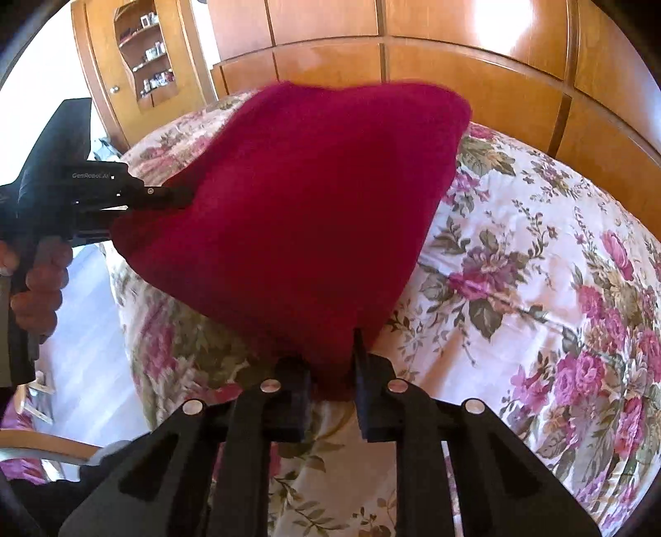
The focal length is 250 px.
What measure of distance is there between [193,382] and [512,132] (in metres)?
0.595

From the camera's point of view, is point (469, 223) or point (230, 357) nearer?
point (230, 357)

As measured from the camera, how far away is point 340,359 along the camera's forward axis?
10.7cm

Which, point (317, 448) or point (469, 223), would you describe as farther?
point (469, 223)

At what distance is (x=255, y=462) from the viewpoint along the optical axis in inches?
1.83

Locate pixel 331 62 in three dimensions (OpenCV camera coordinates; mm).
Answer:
(4, -551, 481)

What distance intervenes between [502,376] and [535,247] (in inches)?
4.76

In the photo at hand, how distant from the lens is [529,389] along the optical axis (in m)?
0.101

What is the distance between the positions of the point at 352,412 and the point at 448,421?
60 millimetres

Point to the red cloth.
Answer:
[306, 215]

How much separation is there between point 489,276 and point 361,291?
3.81 inches

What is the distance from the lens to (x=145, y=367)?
5.81 inches

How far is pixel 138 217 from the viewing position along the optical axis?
0.513ft

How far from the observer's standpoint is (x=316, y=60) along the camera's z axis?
0.500m

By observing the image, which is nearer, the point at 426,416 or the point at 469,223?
the point at 426,416

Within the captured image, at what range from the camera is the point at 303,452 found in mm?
104

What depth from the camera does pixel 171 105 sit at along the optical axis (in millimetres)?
1492

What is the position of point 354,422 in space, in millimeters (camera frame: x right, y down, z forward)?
(12, 72, 110)
